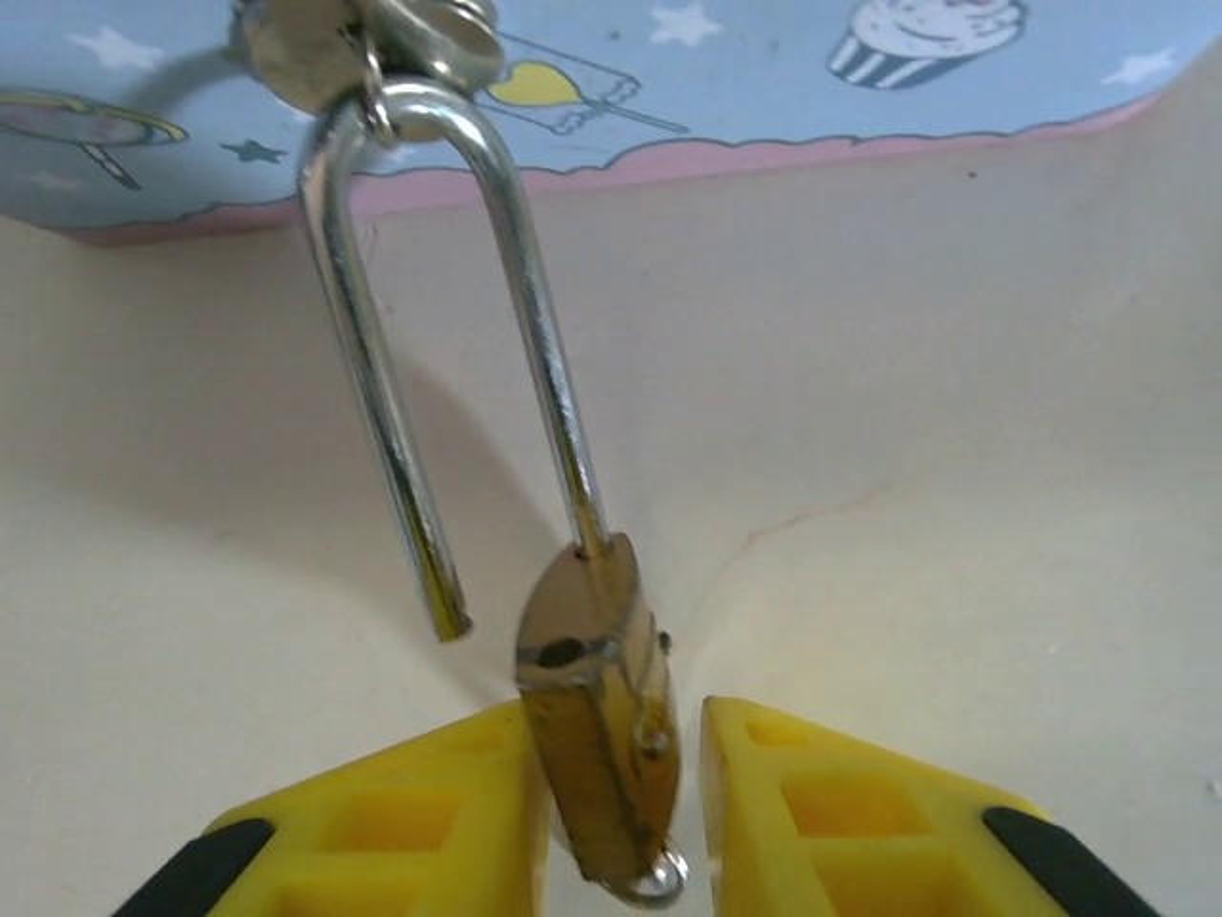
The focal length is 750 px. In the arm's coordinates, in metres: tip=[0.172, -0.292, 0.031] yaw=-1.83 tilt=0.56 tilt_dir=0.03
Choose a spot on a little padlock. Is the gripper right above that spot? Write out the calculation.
Little padlock: pixel (583, 660)
Going straight down, the gripper lands at: (626, 733)
Gap right in the image ≈ 0.001 m
Gap up in the image ≈ 0.014 m
Image right, in the arm's axes = (cos(yaw), sin(yaw)) = (cos(-1.83), sin(-1.83)) = (-0.256, -0.967)
Image up, in the arm's axes = (-sin(yaw), cos(yaw)) = (0.967, -0.256)
Move = gap right * image right + gap up * image up = 0.001 * (-0.256, -0.967) + 0.014 * (0.967, -0.256) = (0.013, -0.005) m
New position = tip + move = (0.172, -0.292) + (0.013, -0.005) = (0.185, -0.297) m
Distance to move = sqrt(0.013^2 + (-0.005)^2) = 0.014 m
Lined up (within 0.02 m)? 0.014 < 0.02, so yes
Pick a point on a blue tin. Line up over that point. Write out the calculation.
Blue tin: pixel (764, 77)
Going straight down, the gripper lands at: (626, 733)
Gap right in the image ≈ 0.019 m
Gap up in the image ≈ 0.074 m
Image right, in the arm's axes = (cos(yaw), sin(yaw)) = (cos(-1.83), sin(-1.83)) = (-0.256, -0.967)
Image up, in the arm's axes = (-sin(yaw), cos(yaw)) = (0.967, -0.256)
Move = gap right * image right + gap up * image up = 0.019 * (-0.256, -0.967) + 0.074 * (0.967, -0.256) = (0.067, -0.037) m
New position = tip + move = (0.172, -0.292) + (0.067, -0.037) = (0.239, -0.329) m
Distance to move = sqrt(0.067^2 + (-0.037)^2) = 0.077 m
Lined up already (within 0.02 m)? 0.077 >= 0.02, so no
